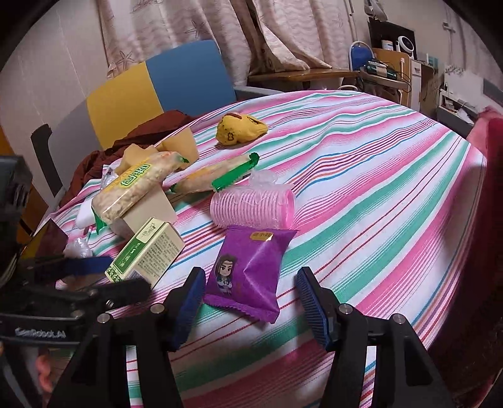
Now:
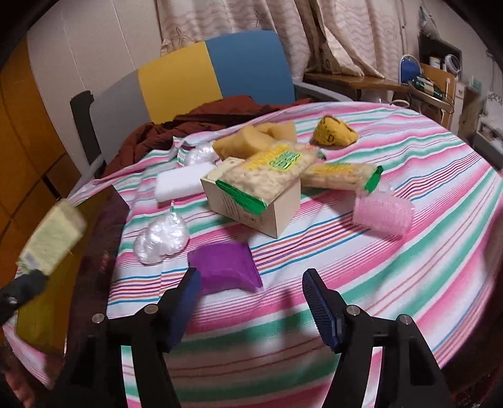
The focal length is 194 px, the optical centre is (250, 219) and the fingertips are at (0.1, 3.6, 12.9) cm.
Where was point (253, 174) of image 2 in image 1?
[105, 196]
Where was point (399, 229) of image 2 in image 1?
[268, 224]
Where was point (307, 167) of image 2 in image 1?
[162, 176]
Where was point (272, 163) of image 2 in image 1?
[123, 181]
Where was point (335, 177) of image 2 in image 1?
[197, 178]
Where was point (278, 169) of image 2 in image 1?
[123, 186]
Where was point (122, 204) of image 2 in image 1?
[63, 235]
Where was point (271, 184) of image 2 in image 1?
[113, 202]
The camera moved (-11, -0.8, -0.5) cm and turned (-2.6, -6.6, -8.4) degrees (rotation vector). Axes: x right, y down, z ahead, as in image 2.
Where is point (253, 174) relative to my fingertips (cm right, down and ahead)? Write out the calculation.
Same point in image 1: (105, 196)
Lens distortion: too large to triangulate
Depth ≈ 15.4 cm
Right of the camera = (x - centre x) × depth / focal length = (253 - 250) × 15.4 / 194 = 0.2 cm
Down from the camera = (y - centre y) × depth / focal length = (174 - 219) × 15.4 / 194 = -3.6 cm
From the fingertips = (right, down, depth) - fingertips = (0.2, -3.6, 15.4) - (0.1, 3.6, 12.9) = (0.1, -7.2, 2.5) cm
Between the fingers? no
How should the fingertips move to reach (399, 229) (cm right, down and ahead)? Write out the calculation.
Same point in image 1: (268, 224)
Lens distortion: too large to triangulate
Depth ≈ 14.2 cm
Right of the camera ≈ 13.9 cm
Down from the camera ≈ 0.9 cm
From the fingertips = (right, down, depth) - fingertips = (13.9, 0.9, 14.2) - (0.1, 3.6, 12.9) = (13.8, -2.7, 1.3) cm
Between the fingers? no
